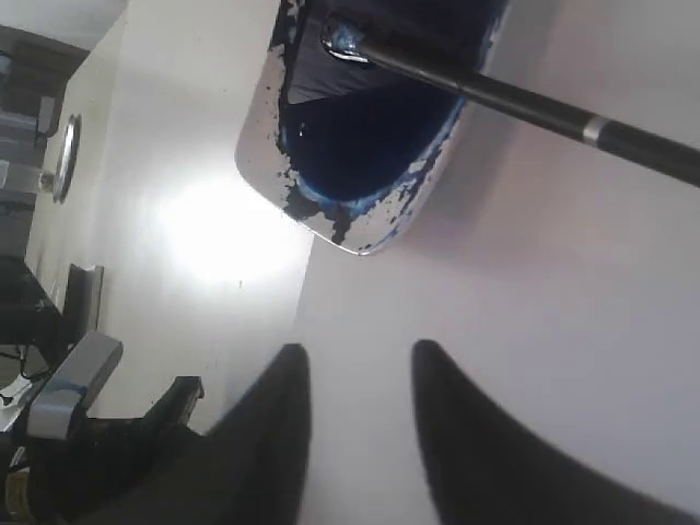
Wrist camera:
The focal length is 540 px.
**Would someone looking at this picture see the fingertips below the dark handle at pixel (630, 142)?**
yes

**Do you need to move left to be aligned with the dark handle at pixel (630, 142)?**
no

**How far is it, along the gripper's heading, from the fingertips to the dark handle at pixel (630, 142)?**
56mm

